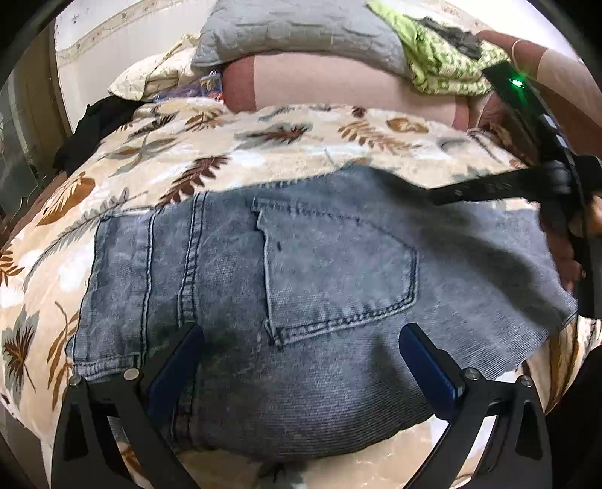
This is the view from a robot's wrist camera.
Of the spot at pixel (189, 243) and the spot at pixel (371, 81), the one nearer the lens is the spot at pixel (189, 243).
The spot at pixel (456, 332) lies at roughly 13 cm from the camera.
The estimated distance from the spot at pixel (184, 301) to the spot at pixel (315, 307) is 8 cm.
